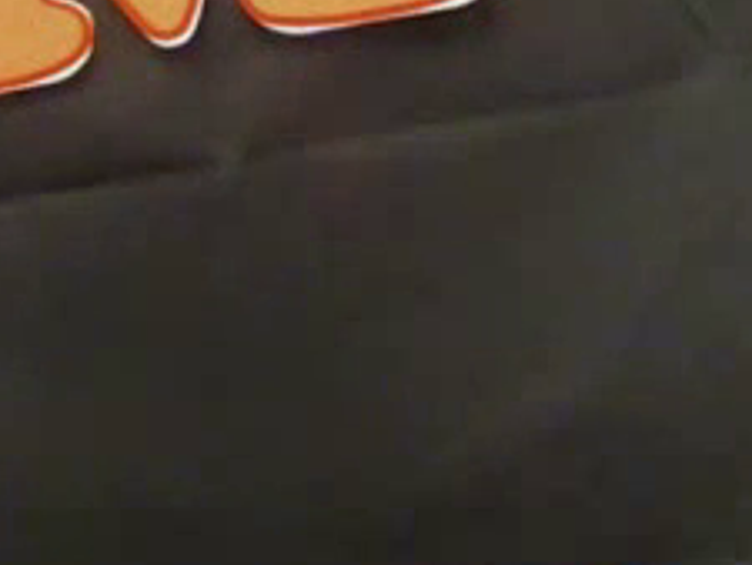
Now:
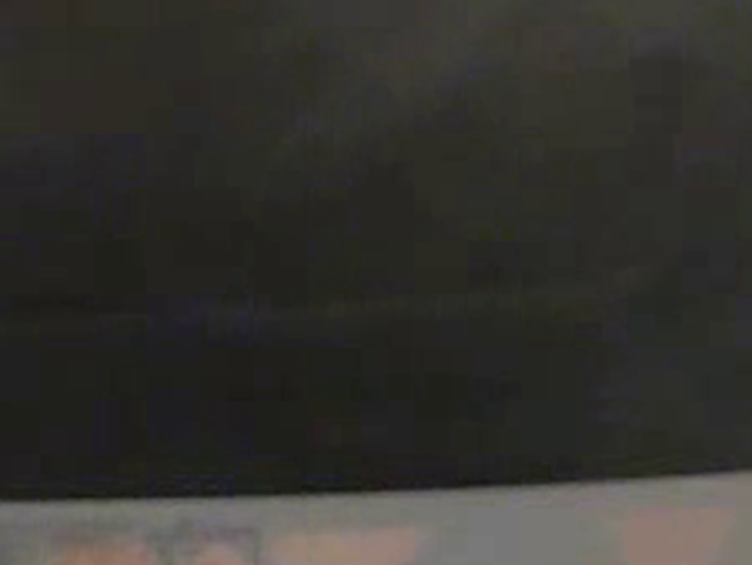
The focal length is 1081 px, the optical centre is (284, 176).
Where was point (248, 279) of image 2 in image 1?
out of view
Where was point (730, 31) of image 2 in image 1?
out of view
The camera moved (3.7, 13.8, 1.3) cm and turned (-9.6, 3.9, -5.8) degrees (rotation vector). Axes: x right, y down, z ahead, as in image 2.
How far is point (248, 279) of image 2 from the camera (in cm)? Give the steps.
Match in image 1: out of view, so can't triangulate
Estimated depth ≈ 73.9 cm
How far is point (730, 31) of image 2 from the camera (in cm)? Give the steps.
Match in image 1: out of view, so can't triangulate
Estimated depth ≈ 68.1 cm
